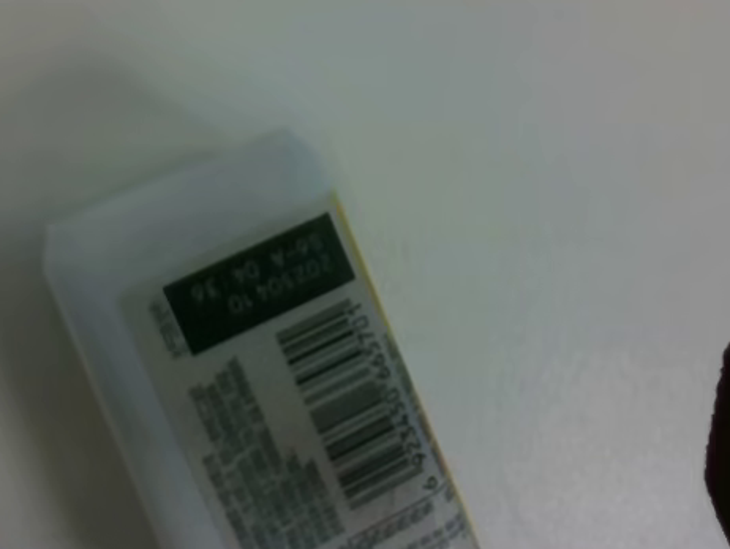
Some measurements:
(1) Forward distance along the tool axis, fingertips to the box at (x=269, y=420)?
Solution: 0.2 inches
